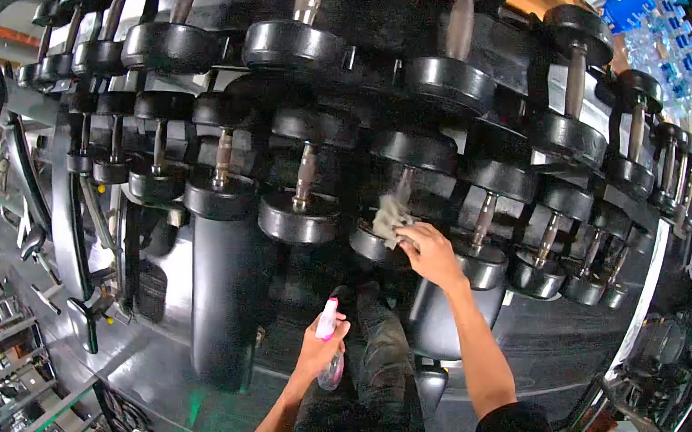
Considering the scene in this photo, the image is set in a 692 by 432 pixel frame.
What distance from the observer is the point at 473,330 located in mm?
391

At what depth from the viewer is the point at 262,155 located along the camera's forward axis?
650 millimetres

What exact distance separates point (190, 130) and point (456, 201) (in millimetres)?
716

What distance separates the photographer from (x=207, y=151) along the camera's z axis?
670mm

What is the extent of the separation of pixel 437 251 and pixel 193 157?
650mm

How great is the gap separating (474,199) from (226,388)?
1.132 metres

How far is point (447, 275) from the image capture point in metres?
0.441

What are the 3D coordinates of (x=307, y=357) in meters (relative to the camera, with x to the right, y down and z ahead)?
(-0.066, 0.245, 0.431)

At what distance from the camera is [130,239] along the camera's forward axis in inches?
48.32

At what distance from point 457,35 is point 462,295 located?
39.5cm

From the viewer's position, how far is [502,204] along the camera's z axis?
645 millimetres

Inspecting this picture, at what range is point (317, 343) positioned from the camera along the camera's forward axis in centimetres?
44.0

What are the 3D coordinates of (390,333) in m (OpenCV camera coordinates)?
(0.134, 0.351, 0.773)

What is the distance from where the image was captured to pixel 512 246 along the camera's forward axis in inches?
26.47

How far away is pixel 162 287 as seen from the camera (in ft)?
4.302

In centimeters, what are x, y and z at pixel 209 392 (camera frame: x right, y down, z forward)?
(-58.0, 75.7, 90.1)
